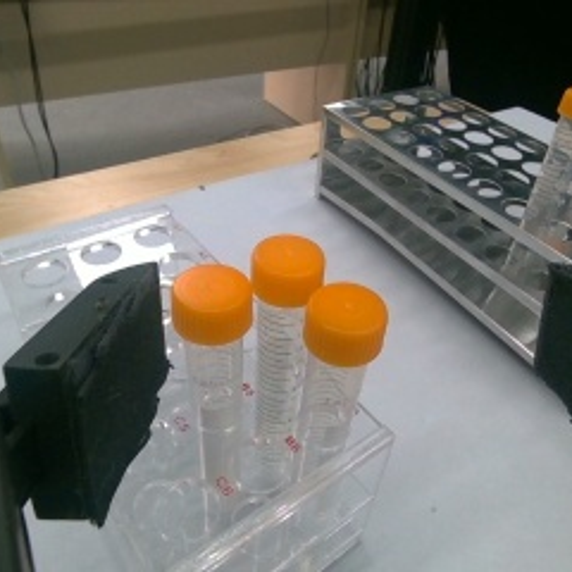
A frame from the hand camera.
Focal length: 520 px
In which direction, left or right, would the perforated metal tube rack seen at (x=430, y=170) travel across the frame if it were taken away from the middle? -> right
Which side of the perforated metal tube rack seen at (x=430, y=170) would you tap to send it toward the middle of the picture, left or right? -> right
